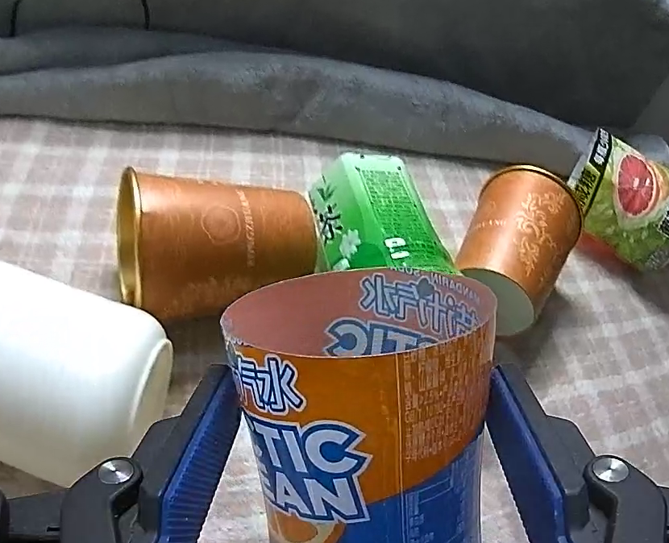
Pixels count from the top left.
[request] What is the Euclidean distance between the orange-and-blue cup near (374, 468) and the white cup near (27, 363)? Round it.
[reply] Approximately 11 centimetres
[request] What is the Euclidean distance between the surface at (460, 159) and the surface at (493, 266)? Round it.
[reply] Approximately 18 centimetres
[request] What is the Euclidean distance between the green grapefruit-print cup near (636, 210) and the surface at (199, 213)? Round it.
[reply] Approximately 29 centimetres
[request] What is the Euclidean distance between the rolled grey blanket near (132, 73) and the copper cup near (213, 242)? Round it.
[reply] Approximately 17 centimetres
